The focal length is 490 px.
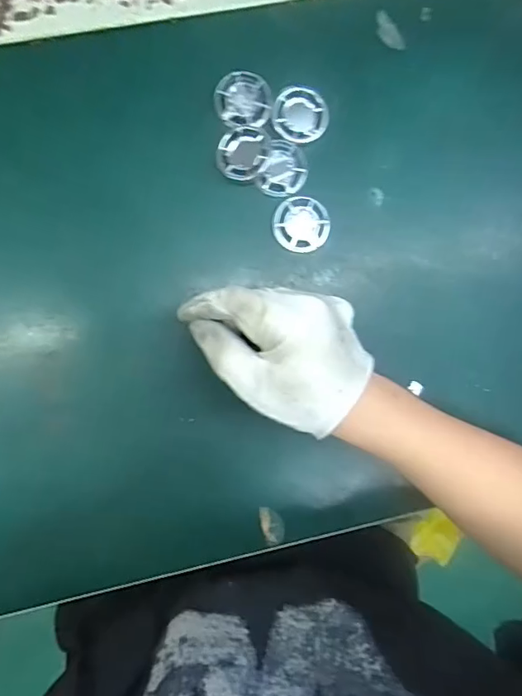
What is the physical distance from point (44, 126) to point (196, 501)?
30.3cm

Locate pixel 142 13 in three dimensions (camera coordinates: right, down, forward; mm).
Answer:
(-86, -241, 355)

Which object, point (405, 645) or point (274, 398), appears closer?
point (274, 398)

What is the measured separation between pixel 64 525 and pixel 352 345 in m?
0.254

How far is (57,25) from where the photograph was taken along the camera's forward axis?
0.348 m

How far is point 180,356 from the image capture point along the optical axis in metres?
0.394

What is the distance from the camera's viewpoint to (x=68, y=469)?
0.378 metres

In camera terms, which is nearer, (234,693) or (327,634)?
(234,693)

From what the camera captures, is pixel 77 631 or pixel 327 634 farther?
pixel 77 631

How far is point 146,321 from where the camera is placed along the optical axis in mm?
388

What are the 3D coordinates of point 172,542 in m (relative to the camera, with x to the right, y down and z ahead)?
(-0.069, 0.151, 0.382)

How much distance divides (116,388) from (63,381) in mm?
40

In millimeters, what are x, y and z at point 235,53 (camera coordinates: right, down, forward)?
(-19, -221, 369)

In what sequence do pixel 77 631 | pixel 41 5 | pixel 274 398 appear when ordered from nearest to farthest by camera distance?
pixel 274 398, pixel 41 5, pixel 77 631

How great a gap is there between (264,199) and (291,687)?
0.345 meters

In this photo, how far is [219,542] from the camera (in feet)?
1.250

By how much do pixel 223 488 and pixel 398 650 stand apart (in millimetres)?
173

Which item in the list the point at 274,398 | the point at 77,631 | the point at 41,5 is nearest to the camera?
the point at 274,398

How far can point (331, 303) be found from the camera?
1.080 feet

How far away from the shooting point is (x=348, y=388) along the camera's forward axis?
0.312 meters

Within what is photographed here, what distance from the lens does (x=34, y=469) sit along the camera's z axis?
0.372m

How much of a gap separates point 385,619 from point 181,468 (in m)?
0.197

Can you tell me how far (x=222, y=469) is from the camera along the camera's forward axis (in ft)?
1.288
